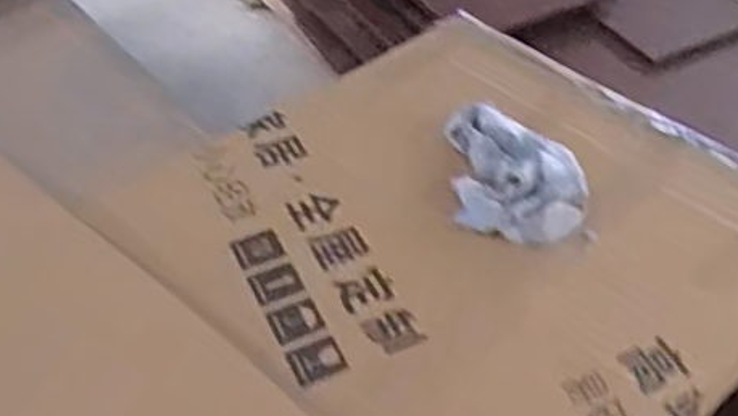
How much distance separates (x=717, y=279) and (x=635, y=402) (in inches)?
6.25

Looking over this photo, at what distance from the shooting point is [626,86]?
1527mm

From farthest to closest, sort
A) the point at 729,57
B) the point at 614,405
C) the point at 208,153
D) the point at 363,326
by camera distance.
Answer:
1. the point at 729,57
2. the point at 208,153
3. the point at 363,326
4. the point at 614,405

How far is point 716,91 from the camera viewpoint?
146.9 centimetres

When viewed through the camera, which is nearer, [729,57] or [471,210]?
[471,210]

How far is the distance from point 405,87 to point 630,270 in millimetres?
337

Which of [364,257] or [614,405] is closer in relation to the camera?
[614,405]

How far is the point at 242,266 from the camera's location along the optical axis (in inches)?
32.54

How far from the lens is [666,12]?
1563mm

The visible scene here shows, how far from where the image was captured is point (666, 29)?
1552 millimetres

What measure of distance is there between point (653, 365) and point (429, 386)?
186 millimetres

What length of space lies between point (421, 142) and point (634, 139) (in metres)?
0.222

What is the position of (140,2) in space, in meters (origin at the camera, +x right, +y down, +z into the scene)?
(-0.574, -0.520, 2.361)

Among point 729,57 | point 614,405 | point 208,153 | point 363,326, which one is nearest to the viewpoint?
point 614,405

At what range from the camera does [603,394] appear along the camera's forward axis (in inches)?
28.01

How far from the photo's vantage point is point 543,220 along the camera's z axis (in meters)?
0.823

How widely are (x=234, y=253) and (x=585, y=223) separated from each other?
12.96 inches

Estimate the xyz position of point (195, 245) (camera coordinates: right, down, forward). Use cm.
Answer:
(-15.8, 3.5, 84.5)

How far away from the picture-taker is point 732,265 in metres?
0.793

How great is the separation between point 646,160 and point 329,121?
33.3cm

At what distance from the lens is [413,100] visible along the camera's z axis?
3.224ft

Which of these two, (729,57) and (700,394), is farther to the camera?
(729,57)

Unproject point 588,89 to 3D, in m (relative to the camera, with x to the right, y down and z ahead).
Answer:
(0.245, -0.132, 0.994)
